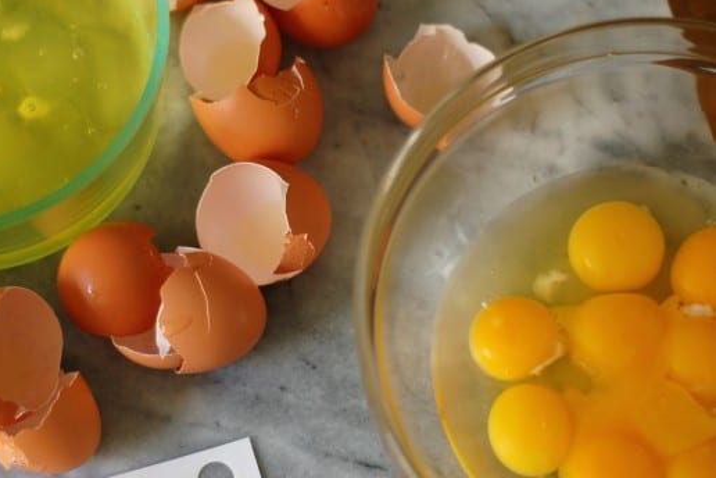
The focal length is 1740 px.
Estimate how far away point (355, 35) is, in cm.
62.9
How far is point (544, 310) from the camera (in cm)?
60.2
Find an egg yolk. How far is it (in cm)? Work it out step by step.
Pixel: (616, 246)
Opposite edges: (568, 249), (663, 243)
Size in pixels = √((663 − 568)² + (249 − 243)²) = 95 px
Physical size ≈ 3.3 cm
Depth = focal length × physical size / size in pixels = 1740 × 3.3 / 95 = 60.4 cm
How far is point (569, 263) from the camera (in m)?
0.62
